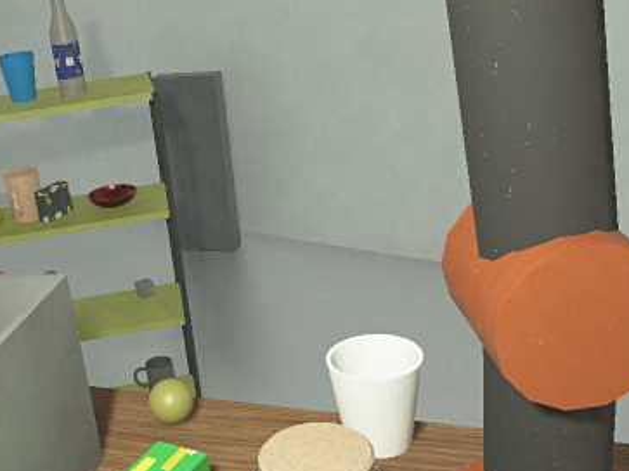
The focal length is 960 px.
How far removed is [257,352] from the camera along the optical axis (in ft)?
8.717

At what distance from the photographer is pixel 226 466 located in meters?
0.758

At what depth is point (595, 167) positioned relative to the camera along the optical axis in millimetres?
527

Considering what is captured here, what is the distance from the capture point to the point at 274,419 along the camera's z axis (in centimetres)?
81.9

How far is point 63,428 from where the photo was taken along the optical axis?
70.2 cm
